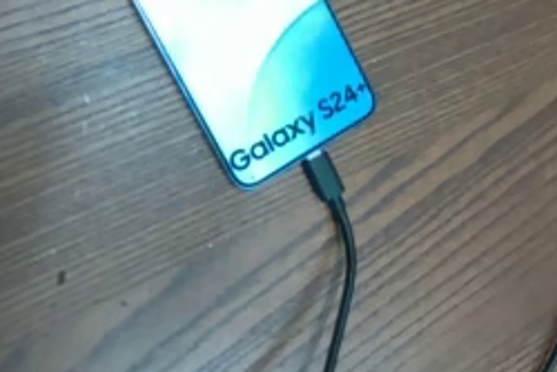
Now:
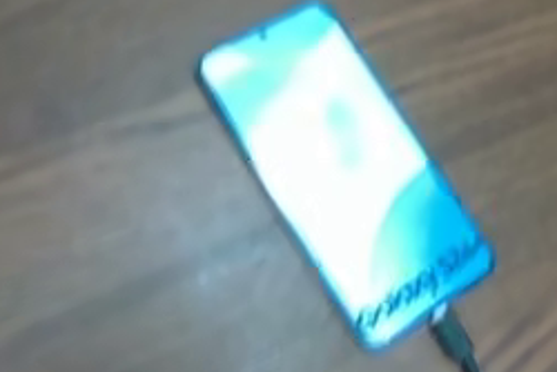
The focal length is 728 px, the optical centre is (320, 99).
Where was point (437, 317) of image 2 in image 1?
[312, 160]
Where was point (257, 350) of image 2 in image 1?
[121, 183]
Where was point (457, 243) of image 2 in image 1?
[340, 87]
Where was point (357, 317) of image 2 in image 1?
[230, 155]
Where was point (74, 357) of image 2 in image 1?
out of view
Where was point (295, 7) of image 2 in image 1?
out of view
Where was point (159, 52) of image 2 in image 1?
out of view
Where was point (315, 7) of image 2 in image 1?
out of view
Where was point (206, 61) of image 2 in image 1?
out of view
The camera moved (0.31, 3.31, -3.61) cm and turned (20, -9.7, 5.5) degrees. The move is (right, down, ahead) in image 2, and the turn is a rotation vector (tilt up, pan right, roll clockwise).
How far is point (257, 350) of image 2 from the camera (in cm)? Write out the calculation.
In image 1: (121, 183)
Lens distortion: small
With the camera's turn undone = (121, 183) rotated by (-20, 9.7, -5.5) degrees = (258, 471)
Disparity in y = 471 - 350 = 121 px
Pixels from centre = 471 - 99 = 372 px
Depth = (focal length × move down - pixels from centre × move ahead) / disparity = (728 × 3.31 - 372 × (-3.61)) / 121 = (2409.68 - (-1342.92)) / 121 = 3752.6 / 121 = 31.0 cm
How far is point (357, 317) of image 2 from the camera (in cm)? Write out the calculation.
In image 1: (230, 155)
Lens distortion: small
With the camera's turn undone = (230, 155) rotated by (-20, 9.7, -5.5) degrees = (372, 431)
Disparity in y = 431 - 317 = 114 px
Pixels from centre = 431 - 99 = 332 px
Depth = (focal length × move down - pixels from centre × move ahead) / disparity = (728 × 3.31 - 332 × (-3.61)) / 114 = (2409.68 - (-1198.52)) / 114 = 3608.2 / 114 = 31.7 cm
